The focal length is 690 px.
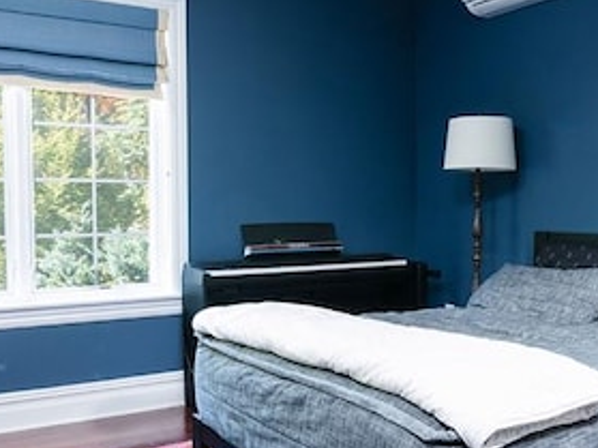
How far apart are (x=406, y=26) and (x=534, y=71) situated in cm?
110

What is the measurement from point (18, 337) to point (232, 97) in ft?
5.60

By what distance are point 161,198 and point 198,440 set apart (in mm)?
1613

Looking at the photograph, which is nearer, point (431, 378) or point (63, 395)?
point (431, 378)

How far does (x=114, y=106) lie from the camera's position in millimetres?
3743

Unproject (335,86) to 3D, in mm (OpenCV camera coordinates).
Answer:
(230, -847, 4327)

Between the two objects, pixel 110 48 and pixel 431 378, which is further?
pixel 110 48

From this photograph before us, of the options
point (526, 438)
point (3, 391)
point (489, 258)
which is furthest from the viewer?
point (489, 258)

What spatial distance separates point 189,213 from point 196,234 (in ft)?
0.41

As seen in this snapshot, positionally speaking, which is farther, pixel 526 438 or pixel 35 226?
pixel 35 226

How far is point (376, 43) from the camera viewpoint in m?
4.49

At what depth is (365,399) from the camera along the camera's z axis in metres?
1.73

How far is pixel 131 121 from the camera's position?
3.80 metres

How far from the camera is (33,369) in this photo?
3.40m

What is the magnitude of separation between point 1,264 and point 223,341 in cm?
158

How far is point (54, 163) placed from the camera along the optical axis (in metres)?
3.58

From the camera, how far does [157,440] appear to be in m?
3.16

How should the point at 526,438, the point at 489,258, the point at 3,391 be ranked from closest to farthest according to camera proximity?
the point at 526,438 → the point at 3,391 → the point at 489,258

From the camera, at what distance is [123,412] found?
11.8ft

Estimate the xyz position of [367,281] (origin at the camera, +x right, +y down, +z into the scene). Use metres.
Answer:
(0.39, 0.33, 3.93)

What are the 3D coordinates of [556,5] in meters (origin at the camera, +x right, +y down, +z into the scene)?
(1.37, -1.16, 3.69)

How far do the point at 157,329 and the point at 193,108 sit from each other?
122cm

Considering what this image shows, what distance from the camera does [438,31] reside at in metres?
4.46
